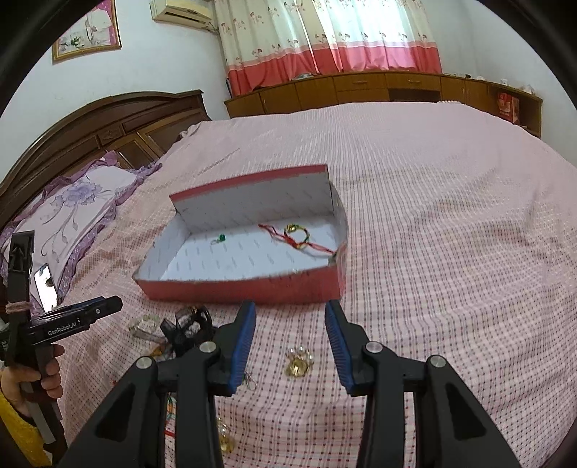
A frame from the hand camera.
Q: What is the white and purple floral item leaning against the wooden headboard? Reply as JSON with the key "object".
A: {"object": "pillow"}
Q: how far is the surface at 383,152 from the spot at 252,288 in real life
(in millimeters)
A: 428 mm
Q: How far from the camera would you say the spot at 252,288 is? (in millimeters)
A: 211 mm
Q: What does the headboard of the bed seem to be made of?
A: It seems to be made of dark brown wood.
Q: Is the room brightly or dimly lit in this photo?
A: The room is brightly lit.
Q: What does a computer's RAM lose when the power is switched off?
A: It loses the data it was temporarily holding, because RAM is normally volatile memory.
